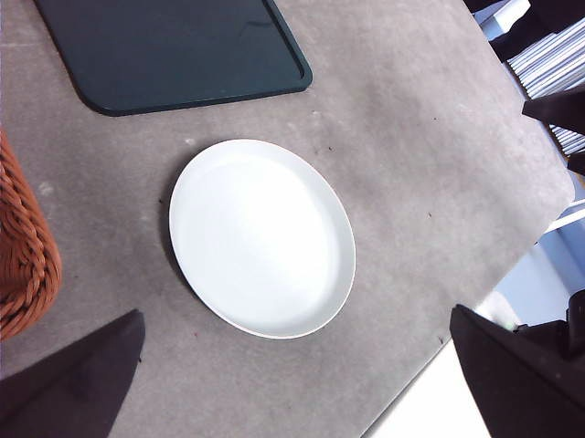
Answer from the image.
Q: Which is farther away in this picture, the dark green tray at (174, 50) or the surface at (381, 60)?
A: The surface at (381, 60)
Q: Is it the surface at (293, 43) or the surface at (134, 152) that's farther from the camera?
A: The surface at (293, 43)
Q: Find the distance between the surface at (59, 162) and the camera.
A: 308 mm
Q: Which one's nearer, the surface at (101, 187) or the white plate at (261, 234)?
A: The surface at (101, 187)
